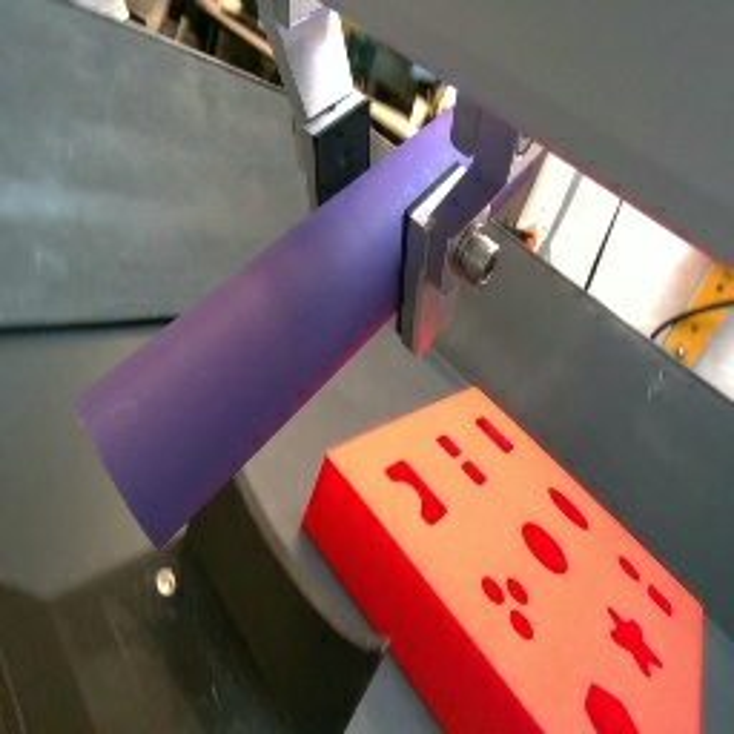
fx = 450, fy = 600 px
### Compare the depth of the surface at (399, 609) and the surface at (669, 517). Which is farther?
the surface at (669, 517)

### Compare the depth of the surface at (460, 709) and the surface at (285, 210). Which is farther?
the surface at (285, 210)

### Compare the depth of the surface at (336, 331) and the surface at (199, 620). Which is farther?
the surface at (199, 620)

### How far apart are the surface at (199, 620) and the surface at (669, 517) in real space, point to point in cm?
47.9 cm

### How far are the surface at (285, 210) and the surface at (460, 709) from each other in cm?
41.4 cm

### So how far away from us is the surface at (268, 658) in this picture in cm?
21.4 cm

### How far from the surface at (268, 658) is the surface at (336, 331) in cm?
15.7 cm

